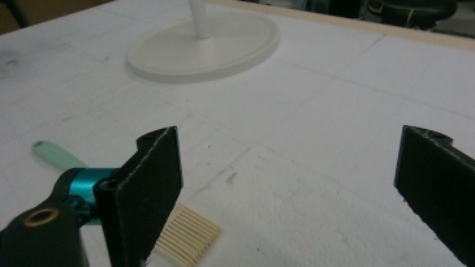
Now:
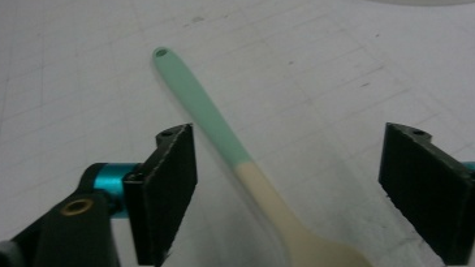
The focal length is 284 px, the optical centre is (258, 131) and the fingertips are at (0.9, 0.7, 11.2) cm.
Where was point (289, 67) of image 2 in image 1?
[134, 129]
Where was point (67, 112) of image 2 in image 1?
out of view
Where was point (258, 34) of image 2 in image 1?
[112, 117]
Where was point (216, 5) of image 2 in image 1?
[80, 108]
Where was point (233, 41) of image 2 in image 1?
[95, 125]
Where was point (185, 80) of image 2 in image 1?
[60, 155]
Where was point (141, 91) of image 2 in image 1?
[25, 172]
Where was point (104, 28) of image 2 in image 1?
out of view
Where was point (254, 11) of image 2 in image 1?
[109, 105]
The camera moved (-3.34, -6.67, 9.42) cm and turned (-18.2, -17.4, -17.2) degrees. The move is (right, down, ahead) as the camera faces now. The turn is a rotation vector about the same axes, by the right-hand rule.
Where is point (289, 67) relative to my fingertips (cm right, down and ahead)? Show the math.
Match in image 1: (134, 129)
Lens distortion: small
Corrected for the turn = (134, 129) rotated by (18.2, 17.4, 17.2) degrees = (241, 16)
Disparity in y = 16 − 67 = -51 px
Pixels from centre = 16 − 131 = -115 px
Depth = (focal length × move down − pixels from centre × move ahead) ÷ disparity = (284 × (-6.67) − (-115) × 9.42) ÷ (-51) = (-1894.28 − (-1083.3)) ÷ (-51) = -810.98 ÷ (-51) = 15.9 cm
Right of the camera = (x − centre x) × depth ÷ focal length = (289 − 258) × 15.9 ÷ 284 = 1.7 cm
Down from the camera = (y − centre y) × depth ÷ focal length = (67 − 131) × 15.9 ÷ 284 = -3.6 cm
From the fingertips = (right, down, depth) − fingertips = (1.7, -3.6, 15.9) − (0.9, 0.7, 11.2) = (0.8, -4.3, 4.7) cm
Is that point where the fingertips would close? no
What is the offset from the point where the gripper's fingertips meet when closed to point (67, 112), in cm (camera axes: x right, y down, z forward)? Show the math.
Match in image 1: out of view, so can't triangulate
Depth ≈ 16.3 cm
Right of the camera = (x − centre x) × depth ÷ focal length = (67 − 258) × 16.3 ÷ 284 = -11.0 cm
Down from the camera = (y − centre y) × depth ÷ focal length = (112 − 131) × 16.3 ÷ 284 = -1.1 cm
From the fingertips = (right, down, depth) − fingertips = (-11.0, -1.1, 16.3) − (0.9, 0.7, 11.2) = (-11.9, -1.8, 5.1) cm
Is that point where the fingertips would close? no
